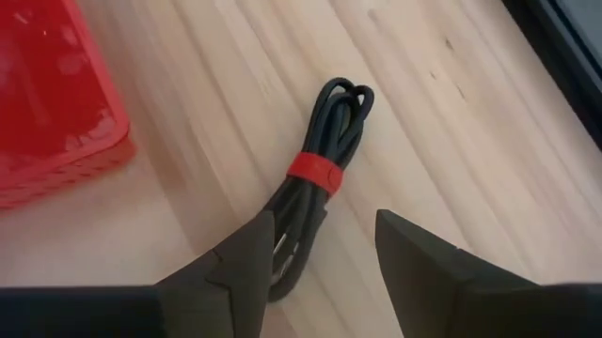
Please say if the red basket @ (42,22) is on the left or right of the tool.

Left.

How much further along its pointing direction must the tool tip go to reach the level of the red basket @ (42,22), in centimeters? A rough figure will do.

Approx. 4 centimeters.

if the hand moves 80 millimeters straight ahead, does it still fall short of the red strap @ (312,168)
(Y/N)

N.

